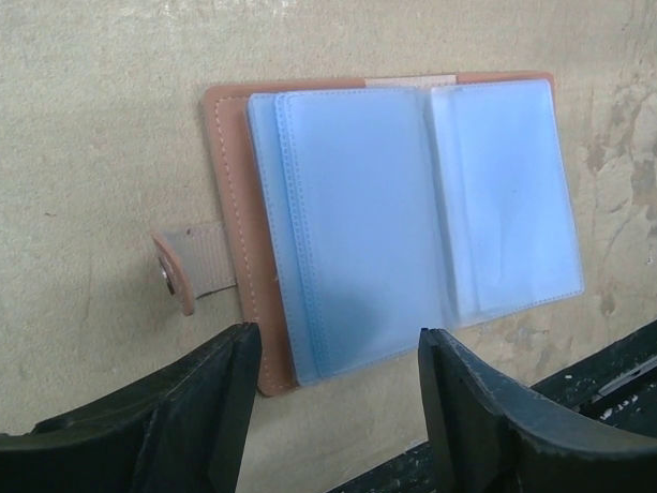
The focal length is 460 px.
Give the horizontal offset in the image from the fingertips to the card holder seen at (405, 214). (in millimeters)
right: 24
The card holder seen at (405, 214): still ahead of the fingertips after they advance 88 mm in the direction they face? Write 1 for yes and 0 for no.
0
